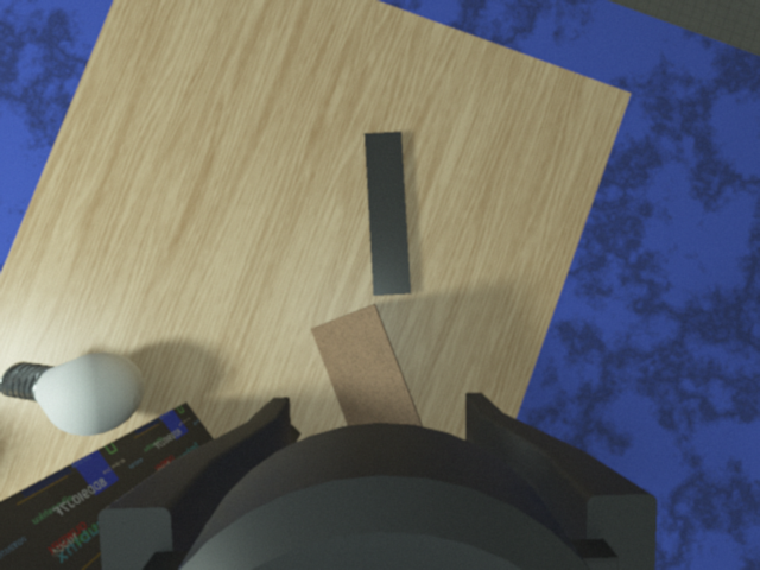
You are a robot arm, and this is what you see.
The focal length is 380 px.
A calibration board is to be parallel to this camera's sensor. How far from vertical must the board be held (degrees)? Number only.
88

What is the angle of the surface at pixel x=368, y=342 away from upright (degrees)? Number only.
39

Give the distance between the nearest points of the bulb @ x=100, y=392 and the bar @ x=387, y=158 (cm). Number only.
18.1

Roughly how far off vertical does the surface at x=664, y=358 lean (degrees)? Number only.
90

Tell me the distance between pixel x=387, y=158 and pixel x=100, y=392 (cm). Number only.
26.1

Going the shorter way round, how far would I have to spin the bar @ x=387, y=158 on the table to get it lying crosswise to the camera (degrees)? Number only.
87

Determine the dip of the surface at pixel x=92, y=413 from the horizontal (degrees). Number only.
35

